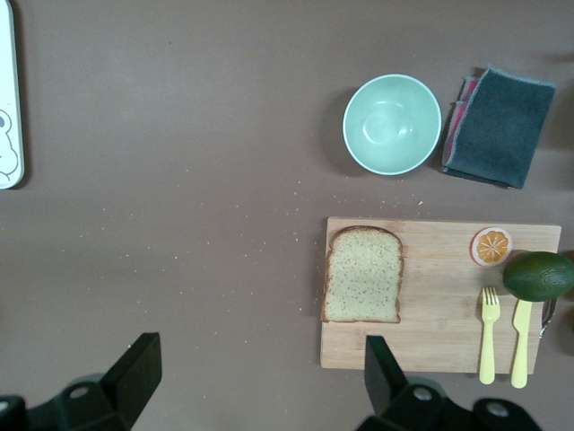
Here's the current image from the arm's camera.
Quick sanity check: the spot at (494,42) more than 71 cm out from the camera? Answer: no
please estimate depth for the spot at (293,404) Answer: 56.9 cm
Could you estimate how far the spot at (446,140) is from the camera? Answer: 46.7 cm
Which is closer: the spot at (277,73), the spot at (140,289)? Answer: the spot at (277,73)
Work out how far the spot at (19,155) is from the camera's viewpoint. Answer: 48.4 cm
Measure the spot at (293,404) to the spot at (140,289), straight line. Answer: 31.0 cm
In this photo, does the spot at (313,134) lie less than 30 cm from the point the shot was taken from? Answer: no
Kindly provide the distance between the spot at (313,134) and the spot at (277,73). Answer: 9.4 cm
